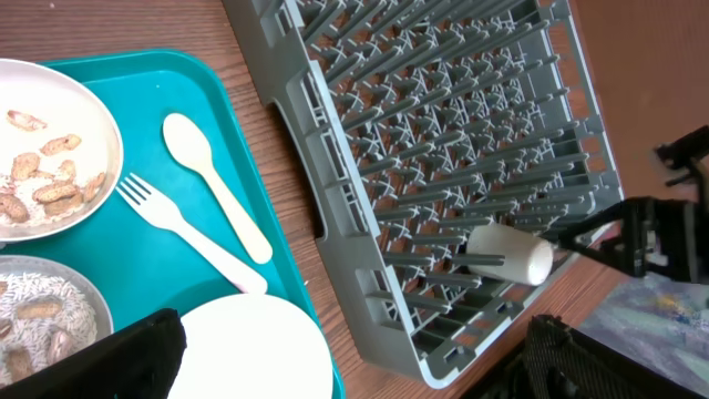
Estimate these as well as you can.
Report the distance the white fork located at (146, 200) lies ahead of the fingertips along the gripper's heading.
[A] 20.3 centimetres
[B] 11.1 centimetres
A
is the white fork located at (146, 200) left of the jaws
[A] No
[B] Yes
B
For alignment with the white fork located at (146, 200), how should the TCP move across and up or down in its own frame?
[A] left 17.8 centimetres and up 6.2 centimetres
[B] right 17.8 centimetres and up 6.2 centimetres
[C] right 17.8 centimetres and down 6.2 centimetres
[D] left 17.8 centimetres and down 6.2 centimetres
D
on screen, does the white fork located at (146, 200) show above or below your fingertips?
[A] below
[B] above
B
